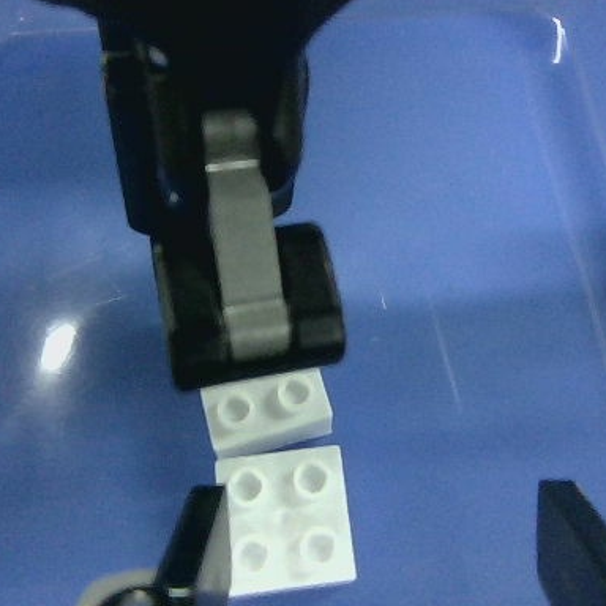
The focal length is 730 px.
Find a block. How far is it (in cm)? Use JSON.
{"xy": [289, 529], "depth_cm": 17.9}
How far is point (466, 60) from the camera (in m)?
0.272
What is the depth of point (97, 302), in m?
0.226
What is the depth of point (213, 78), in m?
0.094
